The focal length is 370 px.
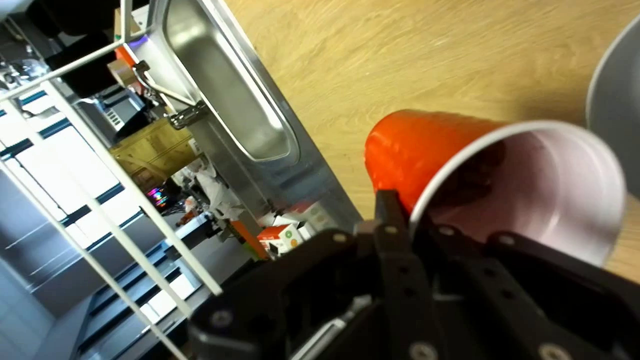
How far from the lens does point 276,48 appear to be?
0.598 metres

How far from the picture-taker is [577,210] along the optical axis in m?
0.156

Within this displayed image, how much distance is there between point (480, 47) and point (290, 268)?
32.9cm

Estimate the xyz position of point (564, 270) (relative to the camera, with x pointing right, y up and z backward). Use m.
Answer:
(0.069, -0.026, -0.104)

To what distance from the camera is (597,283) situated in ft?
0.324

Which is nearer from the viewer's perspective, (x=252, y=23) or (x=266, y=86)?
(x=252, y=23)

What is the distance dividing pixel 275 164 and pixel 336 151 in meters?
0.346

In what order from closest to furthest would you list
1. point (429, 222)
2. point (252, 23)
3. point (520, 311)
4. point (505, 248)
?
point (520, 311) → point (505, 248) → point (429, 222) → point (252, 23)

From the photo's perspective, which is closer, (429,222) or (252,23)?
(429,222)

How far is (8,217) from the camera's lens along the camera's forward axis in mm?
4433

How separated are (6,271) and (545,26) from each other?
5.783 m

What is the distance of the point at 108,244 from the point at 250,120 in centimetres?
462.7

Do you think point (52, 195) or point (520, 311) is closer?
point (520, 311)

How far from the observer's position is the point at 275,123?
110.3cm

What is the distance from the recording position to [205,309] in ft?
0.291

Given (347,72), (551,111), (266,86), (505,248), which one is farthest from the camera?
(266,86)

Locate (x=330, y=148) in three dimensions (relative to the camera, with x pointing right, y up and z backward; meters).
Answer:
(0.015, 0.059, -0.677)

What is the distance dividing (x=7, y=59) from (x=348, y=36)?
4046mm

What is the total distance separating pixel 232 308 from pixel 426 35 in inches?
14.54

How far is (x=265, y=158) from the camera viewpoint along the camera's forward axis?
1.031 meters

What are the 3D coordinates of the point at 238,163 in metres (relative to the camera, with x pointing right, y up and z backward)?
(-0.290, 0.057, -1.260)

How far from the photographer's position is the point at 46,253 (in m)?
4.630

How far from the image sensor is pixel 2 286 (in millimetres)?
4060
